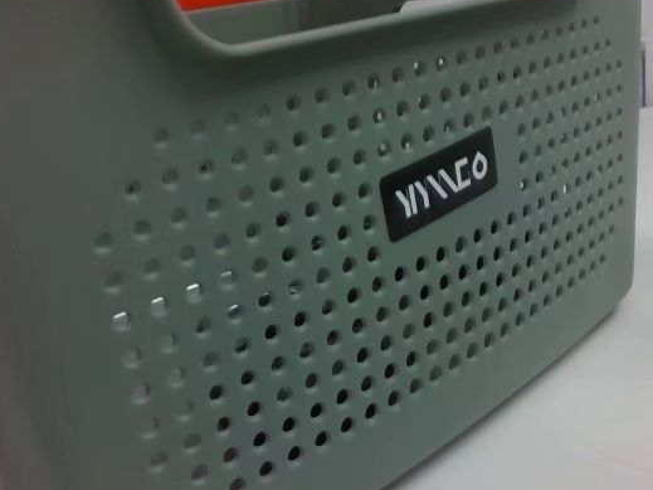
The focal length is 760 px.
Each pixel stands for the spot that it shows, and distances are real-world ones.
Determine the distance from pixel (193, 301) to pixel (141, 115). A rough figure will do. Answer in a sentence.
Taking depth into account, pixel (193, 301) and pixel (141, 115) are 5 centimeters apart.
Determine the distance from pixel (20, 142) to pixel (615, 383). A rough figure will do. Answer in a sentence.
Taking depth into account, pixel (20, 142) and pixel (615, 383) are 25 centimeters apart.
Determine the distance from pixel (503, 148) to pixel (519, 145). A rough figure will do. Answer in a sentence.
Taking depth into account, pixel (503, 148) and pixel (519, 145) are 1 centimeter apart.
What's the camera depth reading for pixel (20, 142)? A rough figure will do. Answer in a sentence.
The camera's distance to pixel (20, 142) comes out to 17 centimeters.
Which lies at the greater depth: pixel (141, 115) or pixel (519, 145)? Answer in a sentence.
Of pixel (141, 115) and pixel (519, 145), the more distant from the viewpoint is pixel (519, 145).
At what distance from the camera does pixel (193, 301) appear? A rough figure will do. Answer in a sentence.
The estimated depth of pixel (193, 301) from the camera is 20 centimeters.
